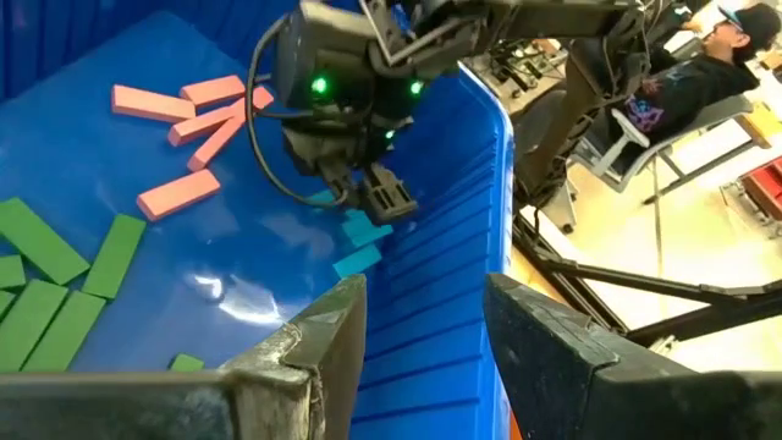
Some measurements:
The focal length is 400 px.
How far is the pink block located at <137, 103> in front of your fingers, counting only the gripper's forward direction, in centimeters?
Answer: Something like 21.8 cm.
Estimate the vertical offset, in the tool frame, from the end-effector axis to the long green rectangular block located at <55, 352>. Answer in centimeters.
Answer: For the arm to point straight at the long green rectangular block located at <55, 352>, its up/down shift in the tool frame is 8.0 cm down.
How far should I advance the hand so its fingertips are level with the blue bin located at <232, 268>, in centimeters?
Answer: I'd say 17.5 cm.
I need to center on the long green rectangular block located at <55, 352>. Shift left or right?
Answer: Left, judging by the image.
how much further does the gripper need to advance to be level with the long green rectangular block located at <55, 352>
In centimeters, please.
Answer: Approximately 7.5 cm.
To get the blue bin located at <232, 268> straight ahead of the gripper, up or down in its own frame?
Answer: In the tool frame, the vertical direction toward the blue bin located at <232, 268> is down.
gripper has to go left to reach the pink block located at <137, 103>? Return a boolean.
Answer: true
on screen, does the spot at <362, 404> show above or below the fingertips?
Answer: The spot at <362, 404> appears below the fingertips in the image.
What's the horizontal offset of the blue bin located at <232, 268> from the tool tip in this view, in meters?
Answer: For the blue bin located at <232, 268>: 0.134 m left.
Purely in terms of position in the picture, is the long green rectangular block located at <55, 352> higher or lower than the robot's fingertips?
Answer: In the picture, the long green rectangular block located at <55, 352> appears lower than the robot's fingertips.
